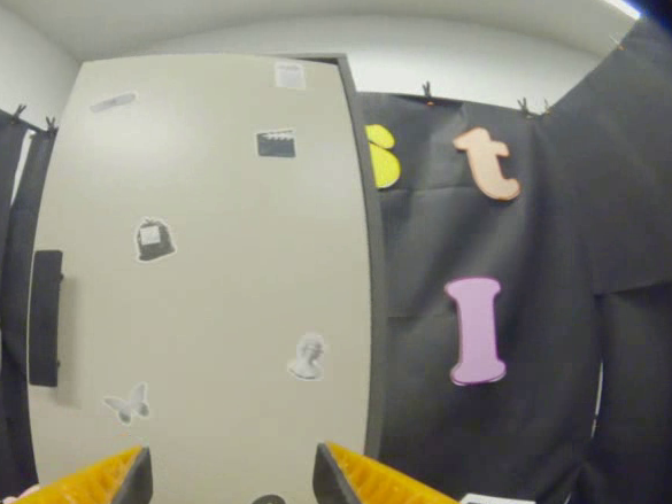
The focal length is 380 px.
Which is further off, point (187, 396) or point (452, 243)? Reply in plain English.
Point (452, 243).
Is distance camera to point (239, 379) smaller than 22 in?
Yep.
How long would a straight line from point (245, 234) to point (411, 455) be? Roughly is fine. Reply in plain English.
About 31 in, straight-line.
